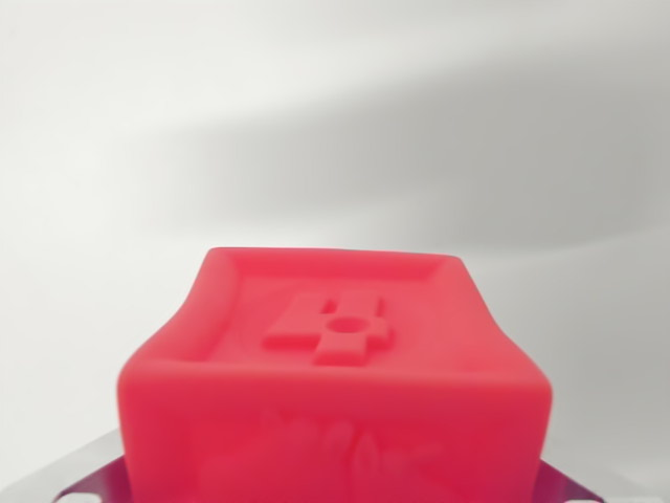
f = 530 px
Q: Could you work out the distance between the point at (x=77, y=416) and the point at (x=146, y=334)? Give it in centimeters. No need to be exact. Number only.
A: 6
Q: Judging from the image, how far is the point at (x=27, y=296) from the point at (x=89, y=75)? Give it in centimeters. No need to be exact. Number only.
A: 10
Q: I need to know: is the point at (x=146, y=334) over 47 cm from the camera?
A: No.
